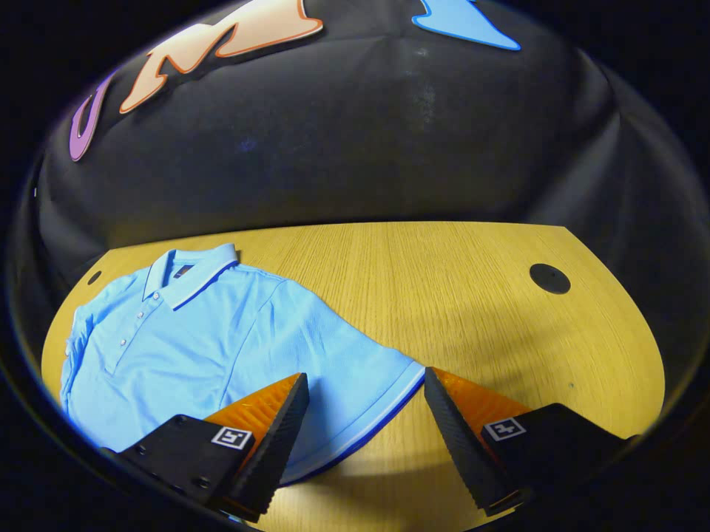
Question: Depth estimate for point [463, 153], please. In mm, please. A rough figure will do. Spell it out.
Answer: two hundred sixty-one millimetres

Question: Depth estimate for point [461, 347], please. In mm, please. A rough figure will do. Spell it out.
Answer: one hundred forty-seven millimetres

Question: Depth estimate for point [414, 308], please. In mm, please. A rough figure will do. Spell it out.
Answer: one hundred eighty-three millimetres

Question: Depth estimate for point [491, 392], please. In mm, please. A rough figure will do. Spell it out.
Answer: ninety-three millimetres

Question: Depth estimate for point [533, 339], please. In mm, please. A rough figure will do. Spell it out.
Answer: one hundred thirty-nine millimetres

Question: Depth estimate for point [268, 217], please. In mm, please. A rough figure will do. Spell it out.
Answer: three hundred twenty-nine millimetres

